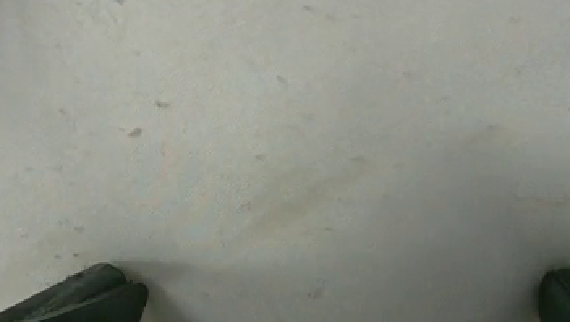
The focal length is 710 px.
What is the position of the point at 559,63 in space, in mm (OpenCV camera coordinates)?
(52, -18, 130)

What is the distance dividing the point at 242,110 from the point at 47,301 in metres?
0.05

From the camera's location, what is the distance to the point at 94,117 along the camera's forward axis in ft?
0.51

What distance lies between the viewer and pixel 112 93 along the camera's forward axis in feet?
0.50

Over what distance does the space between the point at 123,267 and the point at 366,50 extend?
0.07 metres

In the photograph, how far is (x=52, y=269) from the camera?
159mm

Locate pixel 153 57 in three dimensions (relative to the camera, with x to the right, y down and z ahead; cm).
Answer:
(-2.7, -2.1, 15.0)

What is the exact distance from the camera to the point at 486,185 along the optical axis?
0.13 m

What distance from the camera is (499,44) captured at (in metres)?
0.13

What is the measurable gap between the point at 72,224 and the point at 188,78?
4.2cm

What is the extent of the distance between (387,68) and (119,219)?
6.4cm

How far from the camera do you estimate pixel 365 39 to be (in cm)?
13.7

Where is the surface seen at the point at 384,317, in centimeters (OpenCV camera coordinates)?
(2.0, 3.2, 13.9)

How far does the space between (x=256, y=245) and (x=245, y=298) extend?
12 millimetres

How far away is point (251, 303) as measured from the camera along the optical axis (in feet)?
0.47

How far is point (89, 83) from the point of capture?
6.09 inches

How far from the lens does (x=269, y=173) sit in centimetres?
14.0
